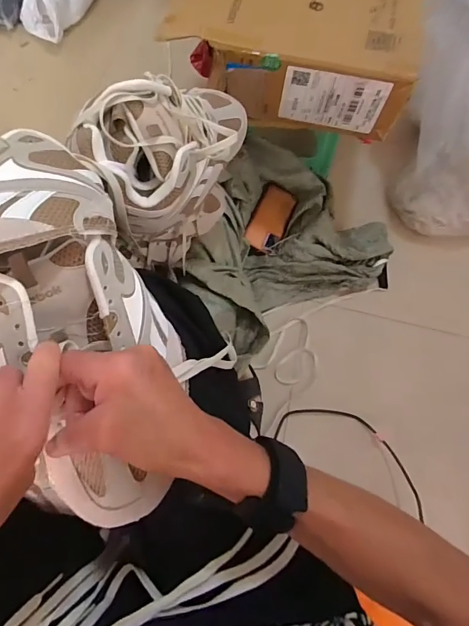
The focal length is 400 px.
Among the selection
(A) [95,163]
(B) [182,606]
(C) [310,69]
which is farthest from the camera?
(C) [310,69]

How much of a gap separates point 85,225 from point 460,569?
1.107 feet

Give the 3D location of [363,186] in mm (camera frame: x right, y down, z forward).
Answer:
(285, -287, 873)

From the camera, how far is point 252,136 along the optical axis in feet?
2.502

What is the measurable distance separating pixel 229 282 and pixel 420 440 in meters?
0.564

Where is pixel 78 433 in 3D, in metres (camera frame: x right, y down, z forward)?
(-0.094, 0.070, 0.247)

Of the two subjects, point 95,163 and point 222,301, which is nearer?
point 95,163

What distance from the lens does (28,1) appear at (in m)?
0.913

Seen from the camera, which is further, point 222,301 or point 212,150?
point 222,301

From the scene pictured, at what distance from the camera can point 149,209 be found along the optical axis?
380mm

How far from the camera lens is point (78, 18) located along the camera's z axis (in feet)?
3.093

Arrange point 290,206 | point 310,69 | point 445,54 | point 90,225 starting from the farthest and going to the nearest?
point 290,206 → point 445,54 → point 310,69 → point 90,225

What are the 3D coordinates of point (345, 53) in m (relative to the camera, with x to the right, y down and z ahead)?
(0.154, -0.362, 0.516)

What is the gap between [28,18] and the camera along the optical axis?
3.047ft

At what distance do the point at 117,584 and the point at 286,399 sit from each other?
41.4cm

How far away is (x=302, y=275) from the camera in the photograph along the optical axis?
2.644 feet

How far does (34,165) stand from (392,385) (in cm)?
84.8

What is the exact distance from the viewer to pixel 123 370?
0.242 meters

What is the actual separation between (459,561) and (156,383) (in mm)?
234

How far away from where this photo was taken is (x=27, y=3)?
916 millimetres

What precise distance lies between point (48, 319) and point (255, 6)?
568 mm

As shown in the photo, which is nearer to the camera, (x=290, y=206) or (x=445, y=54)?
(x=445, y=54)

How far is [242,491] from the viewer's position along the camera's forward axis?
0.856ft
